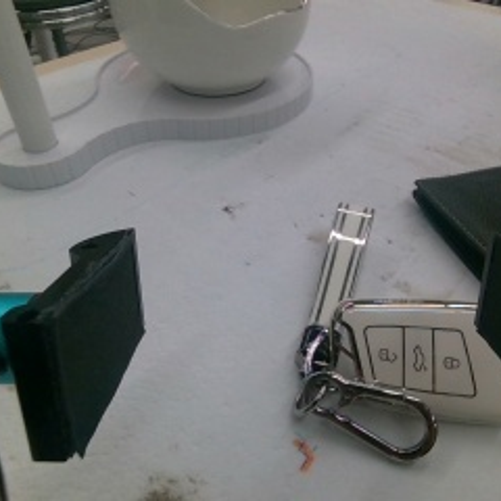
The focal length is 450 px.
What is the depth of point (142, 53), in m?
0.290
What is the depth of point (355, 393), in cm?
15.5
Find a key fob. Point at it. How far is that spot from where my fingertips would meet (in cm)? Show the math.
Where the fingertips would meet: at (310, 275), depth ≈ 11.2 cm
Key fob: at (420, 351), depth ≈ 15.5 cm
Forward = object depth - fingertip depth = 15.5 - 11.2 = 4.3 cm
Right of the fingertips ≈ 4.2 cm
Down from the fingertips ≈ 2.9 cm
Straight-line distance = √(forward² + right² + down²) = √(4.3² + 4.2² + 2.9²) = 6.7 cm
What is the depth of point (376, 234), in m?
0.236
